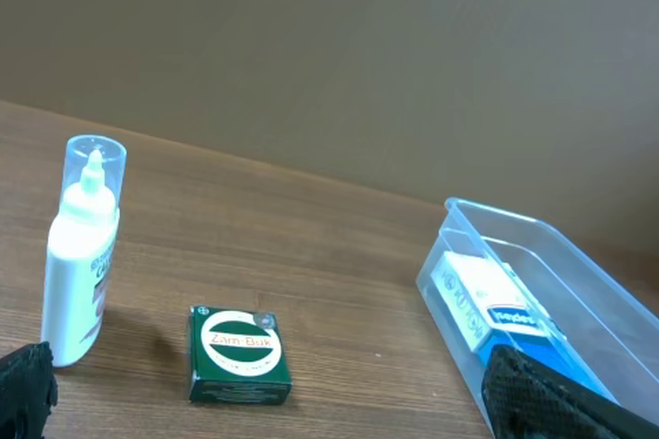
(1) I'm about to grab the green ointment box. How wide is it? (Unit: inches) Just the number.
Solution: 2.4
